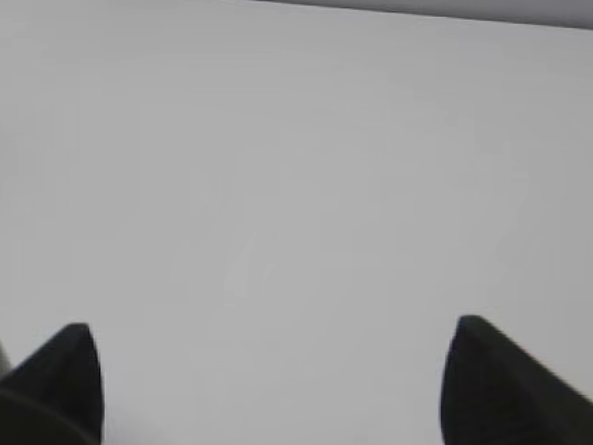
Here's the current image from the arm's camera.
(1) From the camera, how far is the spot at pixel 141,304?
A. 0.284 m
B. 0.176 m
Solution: B
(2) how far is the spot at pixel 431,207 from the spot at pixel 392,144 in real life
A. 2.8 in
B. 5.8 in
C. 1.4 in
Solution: C
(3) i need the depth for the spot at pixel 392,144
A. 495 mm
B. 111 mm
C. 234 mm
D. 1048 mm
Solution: C
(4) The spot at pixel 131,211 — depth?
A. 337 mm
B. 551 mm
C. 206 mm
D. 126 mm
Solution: C
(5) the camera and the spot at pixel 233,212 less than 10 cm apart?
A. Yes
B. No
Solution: B
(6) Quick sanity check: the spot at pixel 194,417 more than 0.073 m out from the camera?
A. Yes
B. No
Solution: A
